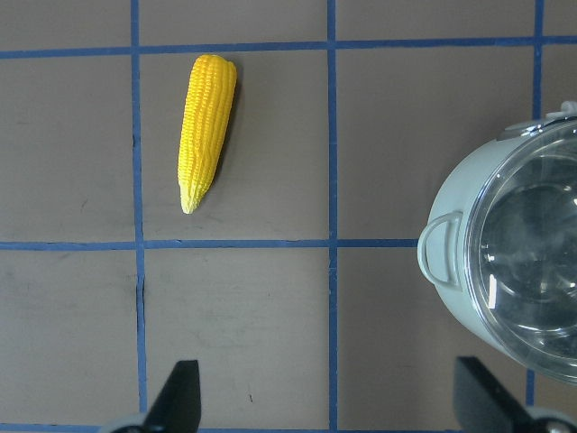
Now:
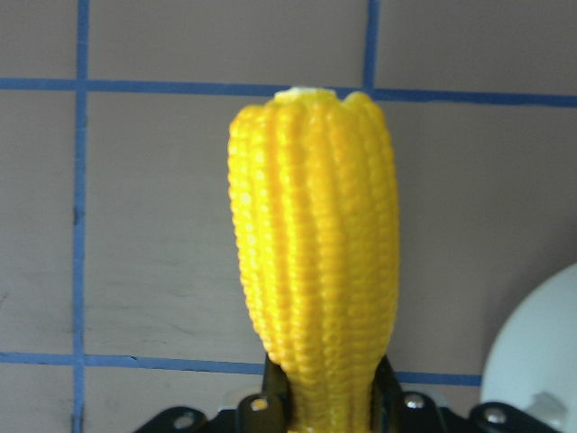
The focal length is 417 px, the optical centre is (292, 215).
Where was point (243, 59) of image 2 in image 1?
[246, 26]
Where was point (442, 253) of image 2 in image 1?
[390, 151]
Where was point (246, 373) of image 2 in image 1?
[260, 247]
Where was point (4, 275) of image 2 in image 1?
[84, 187]
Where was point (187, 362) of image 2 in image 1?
[217, 241]
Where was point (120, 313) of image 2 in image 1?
[168, 209]
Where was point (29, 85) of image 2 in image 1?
[99, 52]
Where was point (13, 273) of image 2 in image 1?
[91, 185]
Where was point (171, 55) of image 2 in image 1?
[196, 26]
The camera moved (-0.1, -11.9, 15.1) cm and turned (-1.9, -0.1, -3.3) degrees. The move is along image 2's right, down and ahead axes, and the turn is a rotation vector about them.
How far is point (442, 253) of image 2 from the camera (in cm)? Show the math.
In image 1: (390, 151)
Lens distortion: small
Corrected for the turn = (390, 151) rotated by (1.9, 0.1, 3.3) degrees = (395, 143)
Parallax in y = 143 - 253 = -110 px
Pixels from centre = 143 - 215 = -72 px
Depth = (focal length * move down - pixels from centre * move ahead) / parallax = (417 * (-11.9) - (-72) * 15.1) / (-110) = (-4962.3 - (-1087.2)) / (-110) = -3875.1 / (-110) = 35.2 cm
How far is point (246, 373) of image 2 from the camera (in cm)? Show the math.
In image 1: (260, 247)
Lens distortion: small
Corrected for the turn = (260, 247) rotated by (1.9, 0.1, 3.3) degrees = (259, 231)
Parallax in y = 231 - 373 = -142 px
Pixels from centre = 231 - 215 = 16 px
Depth = (focal length * move down - pixels from centre * move ahead) / parallax = (417 * (-11.9) - 16 * 15.1) / (-142) = (-4962.3 - 241.6) / (-142) = -5203.9 / (-142) = 36.6 cm
